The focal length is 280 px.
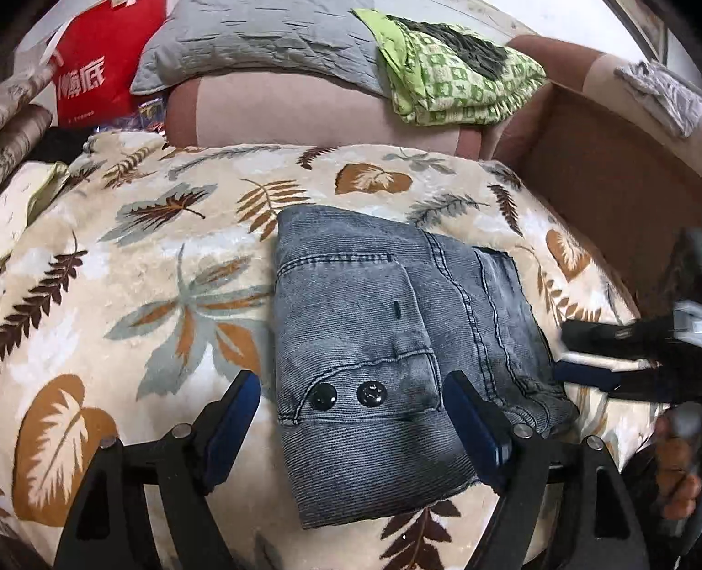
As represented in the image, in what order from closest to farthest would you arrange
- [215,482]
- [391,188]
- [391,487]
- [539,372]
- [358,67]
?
[215,482] → [391,487] → [539,372] → [391,188] → [358,67]

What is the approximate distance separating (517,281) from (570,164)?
60.1 centimetres

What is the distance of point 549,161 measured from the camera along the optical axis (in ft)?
1.956

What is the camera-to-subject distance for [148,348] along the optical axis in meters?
0.168

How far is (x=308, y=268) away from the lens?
0.185 meters

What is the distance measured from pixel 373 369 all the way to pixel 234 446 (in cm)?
8.2

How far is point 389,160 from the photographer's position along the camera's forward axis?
514 millimetres

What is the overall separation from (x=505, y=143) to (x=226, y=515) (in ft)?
2.962

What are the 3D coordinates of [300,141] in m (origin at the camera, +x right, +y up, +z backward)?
(-0.110, 0.316, -0.554)

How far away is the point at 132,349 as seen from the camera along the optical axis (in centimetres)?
16.3

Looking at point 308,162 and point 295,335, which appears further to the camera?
point 308,162

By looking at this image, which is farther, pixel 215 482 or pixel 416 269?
pixel 416 269

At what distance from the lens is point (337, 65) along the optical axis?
1.520 ft

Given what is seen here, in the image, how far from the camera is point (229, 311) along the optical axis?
209mm

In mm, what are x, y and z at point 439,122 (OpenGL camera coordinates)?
(201, 374, -543)

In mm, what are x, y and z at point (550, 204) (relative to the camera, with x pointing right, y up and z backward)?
(501, 209, -558)

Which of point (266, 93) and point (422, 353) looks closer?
point (422, 353)

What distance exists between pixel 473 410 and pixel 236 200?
0.341 meters

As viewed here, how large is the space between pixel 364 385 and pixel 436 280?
99 mm

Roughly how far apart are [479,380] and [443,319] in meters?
0.045

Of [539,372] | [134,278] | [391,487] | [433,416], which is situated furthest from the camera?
[134,278]

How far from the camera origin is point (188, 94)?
43.9 cm

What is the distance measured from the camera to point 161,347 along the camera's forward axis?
6.76 inches
